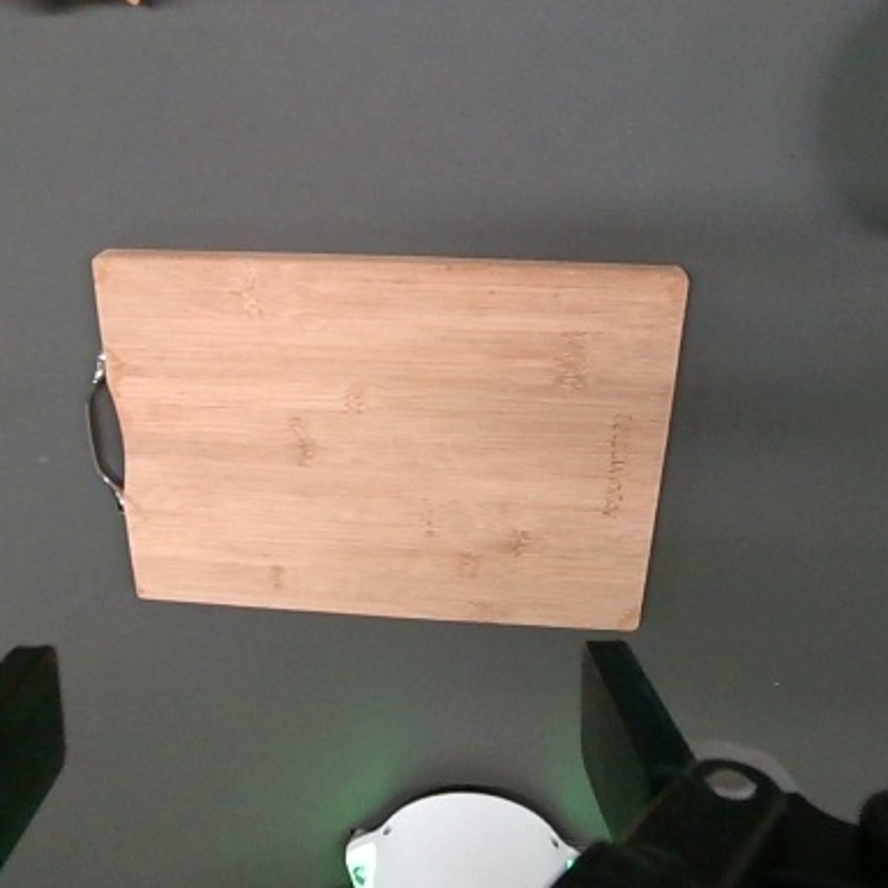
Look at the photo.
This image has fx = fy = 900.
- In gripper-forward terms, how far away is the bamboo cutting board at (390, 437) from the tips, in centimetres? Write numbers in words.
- thirty-seven centimetres
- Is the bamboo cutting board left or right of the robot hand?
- right
